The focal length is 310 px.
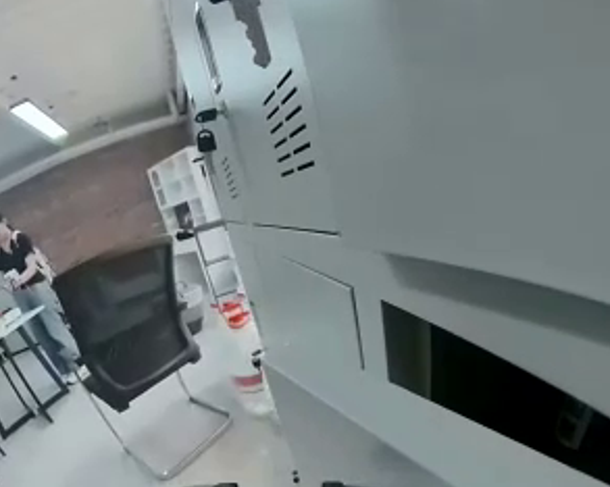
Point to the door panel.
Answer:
(288, 425)

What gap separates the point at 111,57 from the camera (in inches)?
114.56

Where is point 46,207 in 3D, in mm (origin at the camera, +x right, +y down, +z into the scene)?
(-3865, -772, 4013)

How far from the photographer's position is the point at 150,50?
3150mm

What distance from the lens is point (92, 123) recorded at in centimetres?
406.1

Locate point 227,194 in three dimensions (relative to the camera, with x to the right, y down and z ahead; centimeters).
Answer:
(-13.2, -8.8, 54.8)

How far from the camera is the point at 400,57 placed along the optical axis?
0.091m

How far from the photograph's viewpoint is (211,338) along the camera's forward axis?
8.270 feet

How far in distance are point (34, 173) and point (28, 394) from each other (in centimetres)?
348.8

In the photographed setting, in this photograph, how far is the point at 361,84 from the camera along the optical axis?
0.113m

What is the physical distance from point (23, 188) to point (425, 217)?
5704mm

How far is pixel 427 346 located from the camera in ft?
0.538

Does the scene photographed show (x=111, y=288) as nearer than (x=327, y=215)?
No

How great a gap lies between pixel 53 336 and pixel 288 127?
9.535 feet

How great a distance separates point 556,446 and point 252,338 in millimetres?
1271

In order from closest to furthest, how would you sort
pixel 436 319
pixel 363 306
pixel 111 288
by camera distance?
pixel 436 319 → pixel 363 306 → pixel 111 288

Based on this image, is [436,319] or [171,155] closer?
[436,319]

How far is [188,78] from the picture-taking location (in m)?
0.582
